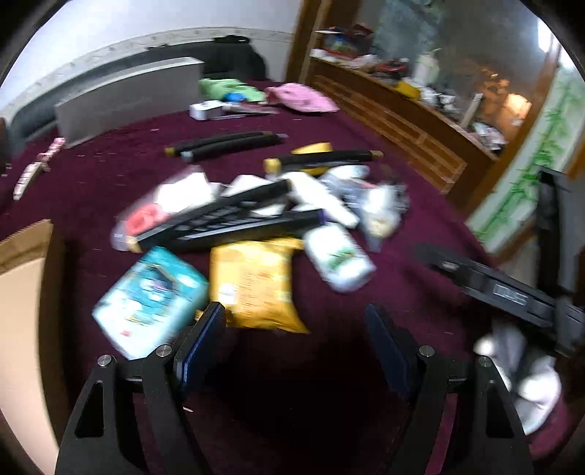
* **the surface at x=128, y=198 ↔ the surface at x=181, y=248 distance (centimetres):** 11.0
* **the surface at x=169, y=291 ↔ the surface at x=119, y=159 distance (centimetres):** 24.0
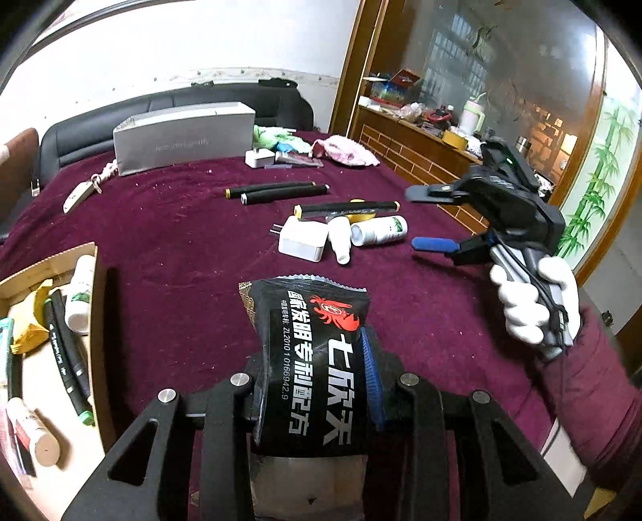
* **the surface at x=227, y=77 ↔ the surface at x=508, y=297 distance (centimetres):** 176.8
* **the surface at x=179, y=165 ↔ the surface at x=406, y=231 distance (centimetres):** 42.3
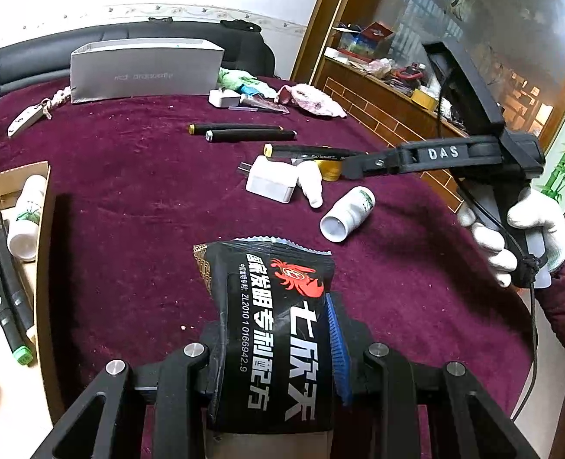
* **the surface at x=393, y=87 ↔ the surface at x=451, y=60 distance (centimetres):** 98.3
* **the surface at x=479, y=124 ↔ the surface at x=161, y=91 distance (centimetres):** 48.0
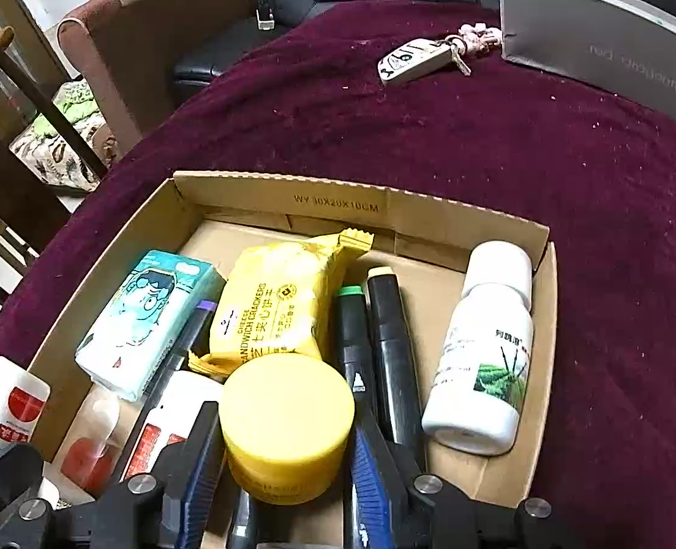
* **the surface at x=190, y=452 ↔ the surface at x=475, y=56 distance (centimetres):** 39.5
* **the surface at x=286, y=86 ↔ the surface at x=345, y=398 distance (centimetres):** 29.2
